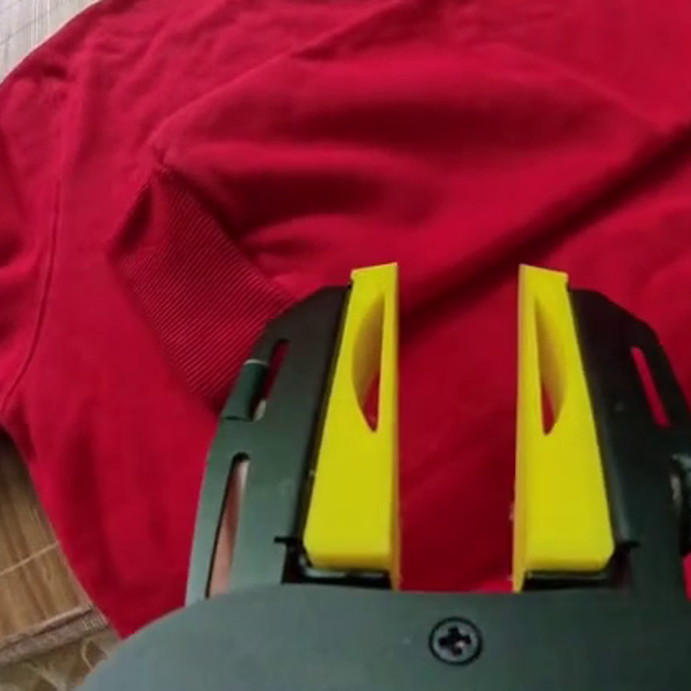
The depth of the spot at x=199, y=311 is twenty-two centimetres.
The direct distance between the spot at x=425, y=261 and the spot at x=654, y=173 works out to sixteen centimetres.
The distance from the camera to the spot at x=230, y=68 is twenty-six centimetres.
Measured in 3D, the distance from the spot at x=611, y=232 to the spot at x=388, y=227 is thirteen centimetres.
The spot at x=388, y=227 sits twenty-three centimetres from the camera.
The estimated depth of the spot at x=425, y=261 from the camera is twenty-two centimetres.
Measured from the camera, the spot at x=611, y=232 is twenty-two centimetres away.
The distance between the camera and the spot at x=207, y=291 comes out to twenty-two centimetres.
